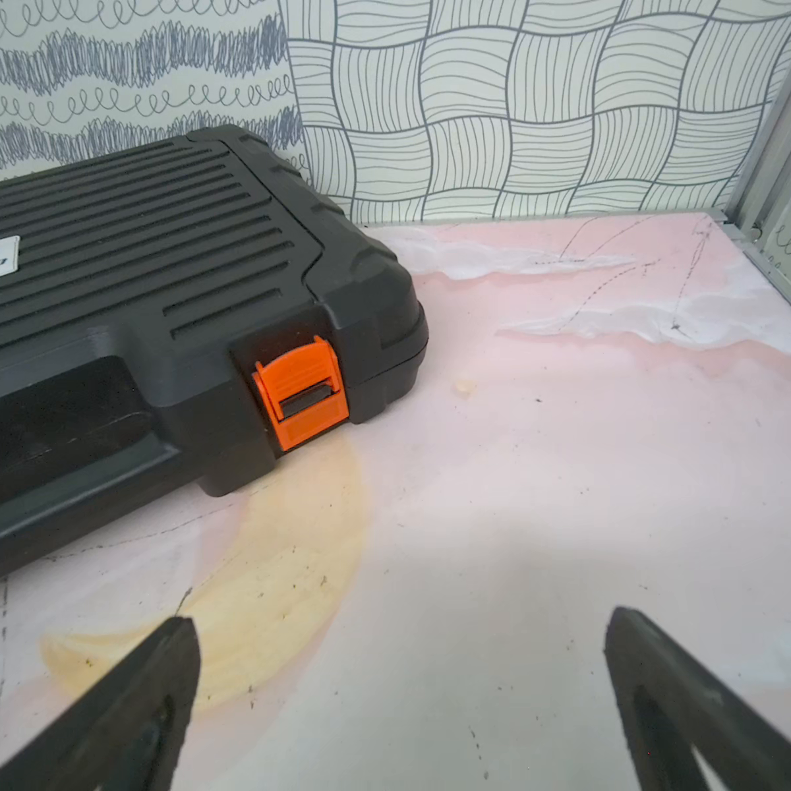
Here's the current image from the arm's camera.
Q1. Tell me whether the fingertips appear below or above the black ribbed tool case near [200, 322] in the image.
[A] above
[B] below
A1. B

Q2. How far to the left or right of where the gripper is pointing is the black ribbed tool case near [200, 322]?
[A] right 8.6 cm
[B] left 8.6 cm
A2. B

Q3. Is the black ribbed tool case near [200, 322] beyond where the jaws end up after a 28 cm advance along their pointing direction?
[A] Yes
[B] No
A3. B

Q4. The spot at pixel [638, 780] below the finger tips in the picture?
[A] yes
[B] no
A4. A

